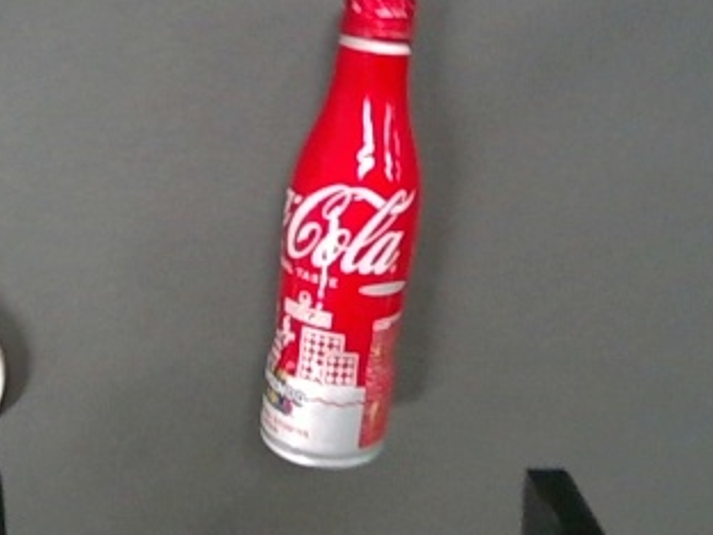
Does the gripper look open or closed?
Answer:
It looks open
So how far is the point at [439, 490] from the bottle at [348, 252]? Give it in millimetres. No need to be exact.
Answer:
About 144 mm
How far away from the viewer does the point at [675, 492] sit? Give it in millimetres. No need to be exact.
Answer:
About 419 mm
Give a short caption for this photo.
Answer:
Red Coca-Cola bottle on a grey surface
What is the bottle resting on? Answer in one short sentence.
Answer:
The bottle is lying on a plain grey surface.
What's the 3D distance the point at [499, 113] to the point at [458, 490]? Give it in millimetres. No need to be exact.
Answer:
About 171 mm
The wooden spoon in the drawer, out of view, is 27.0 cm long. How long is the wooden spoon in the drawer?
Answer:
27.0 cm
